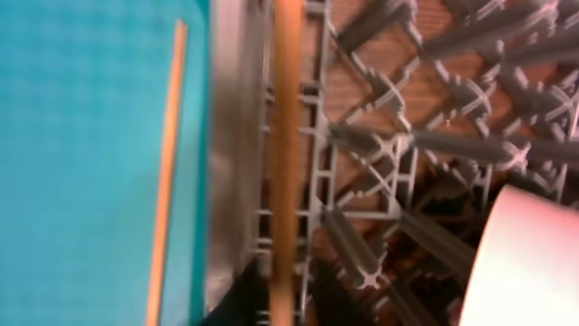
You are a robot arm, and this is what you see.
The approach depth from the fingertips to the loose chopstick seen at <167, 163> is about 3.9 inches.
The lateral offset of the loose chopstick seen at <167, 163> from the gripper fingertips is 3.0 inches left.
